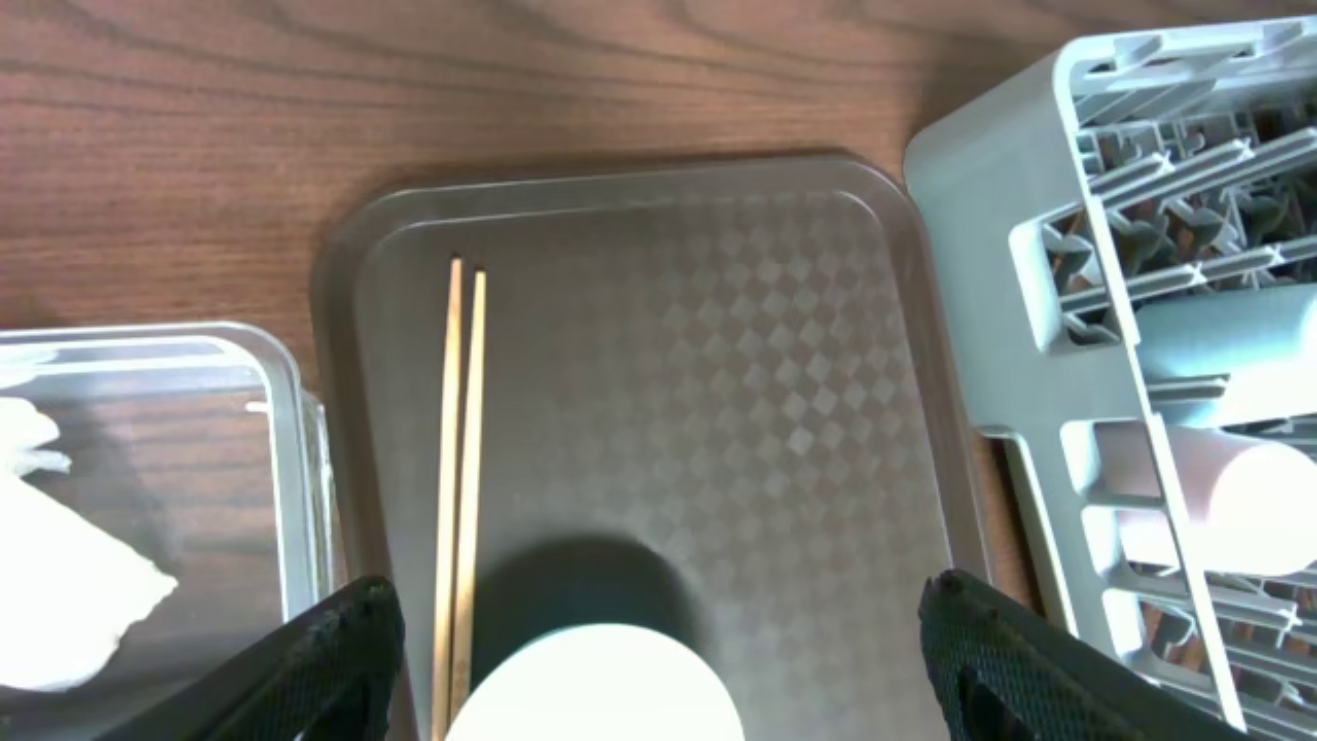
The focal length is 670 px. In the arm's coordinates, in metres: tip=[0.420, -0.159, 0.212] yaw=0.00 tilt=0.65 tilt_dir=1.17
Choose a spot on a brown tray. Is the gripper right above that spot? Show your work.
Brown tray: at (729, 486)
Where the gripper would land: (523, 510)
Error right in the image ≈ 0.098 m
Error up in the image ≈ 0.010 m
Image right, in the arm's axes = (cos(yaw), sin(yaw)) = (cos(0.00), sin(0.00)) = (1.000, 0.000)
Image up, in the arm's axes = (-sin(yaw), cos(yaw)) = (0.000, 1.000)
Move = error right · image right + error up · image up = 0.098 · (1.000, 0.000) + 0.010 · (0.000, 1.000) = (0.098, 0.010) m
Goal = tip + move = (0.420, -0.159) + (0.098, 0.010) = (0.518, -0.149) m
Length of the move = √(0.098² + 0.010²) = 0.099 m
Lined up (within 0.02 m)? 0.099 ≥ 0.02, so no
